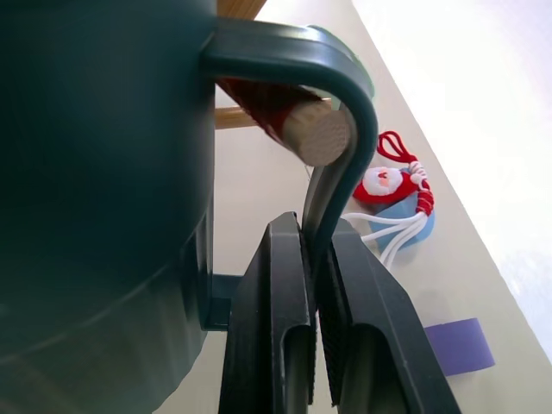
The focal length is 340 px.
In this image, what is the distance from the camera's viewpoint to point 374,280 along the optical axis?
67 mm

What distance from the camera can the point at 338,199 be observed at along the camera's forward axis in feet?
0.215

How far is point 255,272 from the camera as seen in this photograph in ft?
0.223

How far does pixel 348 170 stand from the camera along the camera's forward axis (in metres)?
0.062

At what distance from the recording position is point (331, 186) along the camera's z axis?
65mm

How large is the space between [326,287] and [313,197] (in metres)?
0.019

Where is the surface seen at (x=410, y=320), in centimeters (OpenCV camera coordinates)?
(2.5, 2.1, 6.1)

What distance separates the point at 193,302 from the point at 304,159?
0.052 meters

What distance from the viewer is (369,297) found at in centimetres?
6.3

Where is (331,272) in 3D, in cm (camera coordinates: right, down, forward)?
(1.2, 1.3, 6.9)

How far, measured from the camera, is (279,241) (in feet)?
0.239

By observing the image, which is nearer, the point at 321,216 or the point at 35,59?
the point at 35,59

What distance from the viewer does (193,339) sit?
0.329ft

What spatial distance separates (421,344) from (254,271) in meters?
0.033

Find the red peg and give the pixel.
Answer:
(289, 121)

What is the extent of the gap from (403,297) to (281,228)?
0.029 meters
